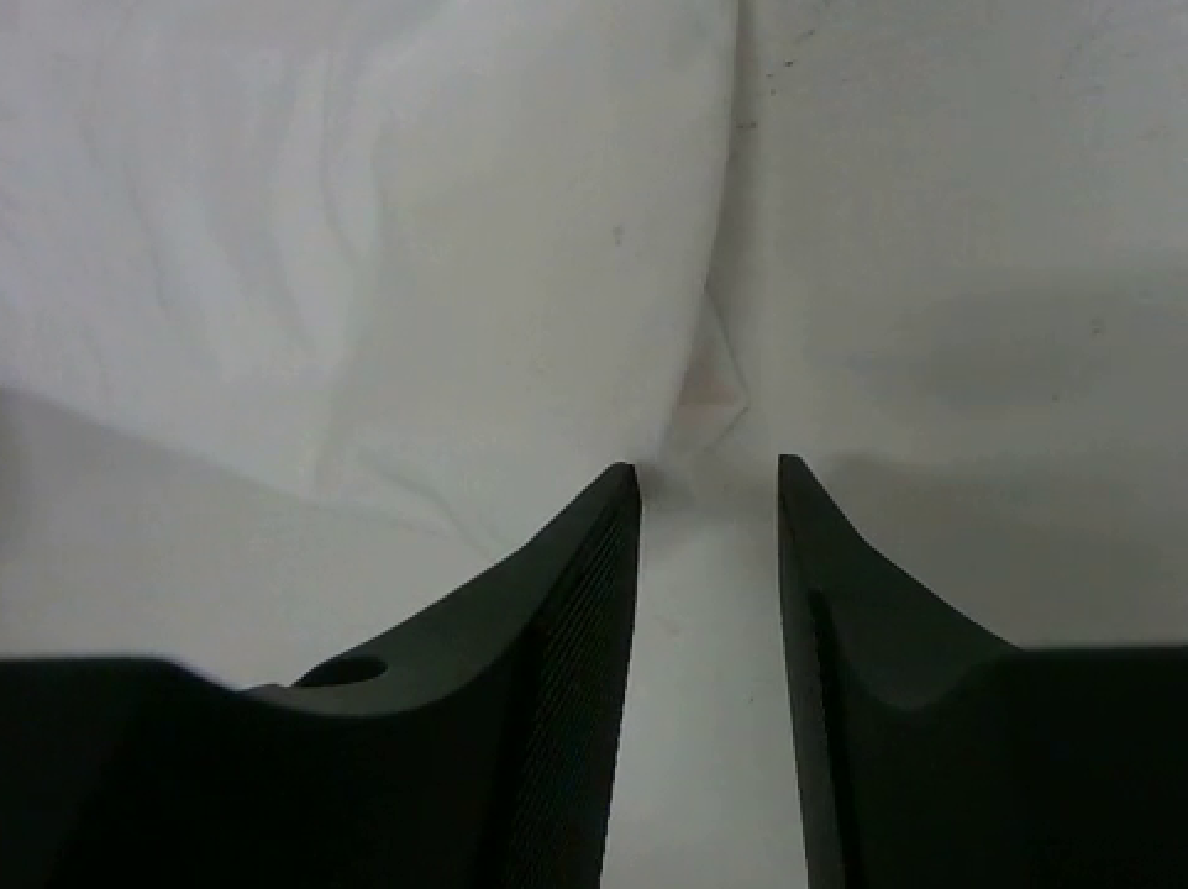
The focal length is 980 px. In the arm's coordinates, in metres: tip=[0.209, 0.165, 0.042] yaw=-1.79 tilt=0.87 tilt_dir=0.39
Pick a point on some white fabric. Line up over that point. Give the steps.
White fabric: pixel (342, 48)
Spot straight below the gripper: (793, 440)
Offset right in the picture: about -0.110 m
Offset up in the picture: about 0.075 m
Picture right, in the arm's axes = (cos(yaw), sin(yaw)) = (cos(-1.79), sin(-1.79)) = (-0.217, -0.976)
Picture up, in the arm's axes = (-sin(yaw), cos(yaw)) = (0.976, -0.217)
Move = offset right * picture right + offset up * picture up = -0.110 * (-0.217, -0.976) + 0.075 * (0.976, -0.217) = (0.097, 0.091) m
Goal = tip + move = (0.209, 0.165) + (0.097, 0.091) = (0.306, 0.256) m
Length of the move = sqrt(0.097^2 + 0.091^2) = 0.133 m
Lined up before moving (within 0.02 m)? 0.133 >= 0.02, so no
